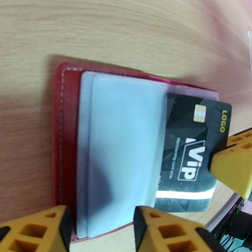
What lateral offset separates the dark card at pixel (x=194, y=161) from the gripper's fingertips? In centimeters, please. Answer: right: 6.3 centimeters
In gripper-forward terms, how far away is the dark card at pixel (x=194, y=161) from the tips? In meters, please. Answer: 0.029 meters
